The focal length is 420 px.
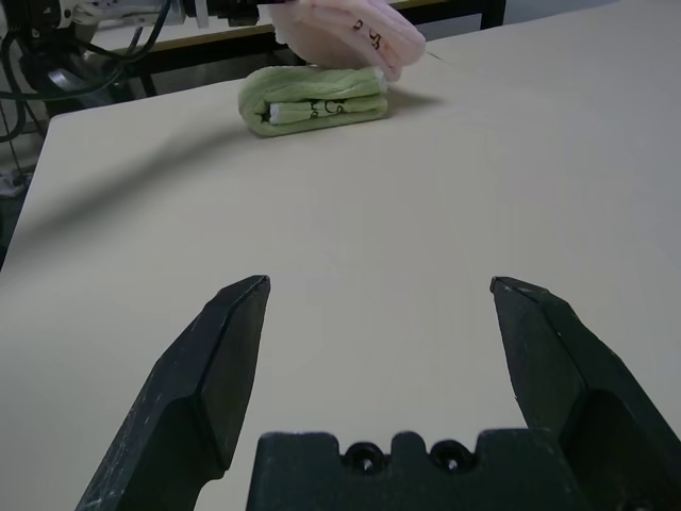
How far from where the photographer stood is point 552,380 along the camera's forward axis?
8.8 centimetres

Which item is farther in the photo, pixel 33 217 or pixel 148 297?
pixel 33 217

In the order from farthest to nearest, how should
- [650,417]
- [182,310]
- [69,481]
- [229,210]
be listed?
[229,210]
[182,310]
[69,481]
[650,417]

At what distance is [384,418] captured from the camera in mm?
204

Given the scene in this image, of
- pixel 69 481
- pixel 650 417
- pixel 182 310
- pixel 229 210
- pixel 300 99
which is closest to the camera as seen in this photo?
pixel 650 417

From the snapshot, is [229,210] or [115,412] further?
[229,210]

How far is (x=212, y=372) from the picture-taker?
0.084 metres

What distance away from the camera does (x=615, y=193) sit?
13.92 inches

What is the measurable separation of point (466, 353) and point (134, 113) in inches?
22.42

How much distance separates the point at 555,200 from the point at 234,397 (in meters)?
0.336

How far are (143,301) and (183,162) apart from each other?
22.0 cm

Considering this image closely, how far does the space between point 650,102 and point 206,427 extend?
0.639 m

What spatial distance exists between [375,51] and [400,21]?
0.041 metres

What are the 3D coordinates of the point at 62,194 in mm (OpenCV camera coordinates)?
(-272, -62, 415)

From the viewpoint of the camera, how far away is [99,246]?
0.337 meters

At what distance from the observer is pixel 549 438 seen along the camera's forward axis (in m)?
0.062

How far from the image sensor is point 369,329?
247mm

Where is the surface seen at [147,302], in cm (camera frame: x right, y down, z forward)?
(-12.6, 3.1, 28.1)

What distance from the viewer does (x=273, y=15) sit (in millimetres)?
458

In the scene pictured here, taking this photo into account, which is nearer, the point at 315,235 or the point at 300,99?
the point at 315,235

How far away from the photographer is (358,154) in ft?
1.440

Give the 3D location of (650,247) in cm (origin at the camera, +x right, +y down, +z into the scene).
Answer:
(22.5, -0.6, 29.5)

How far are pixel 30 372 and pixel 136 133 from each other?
371mm
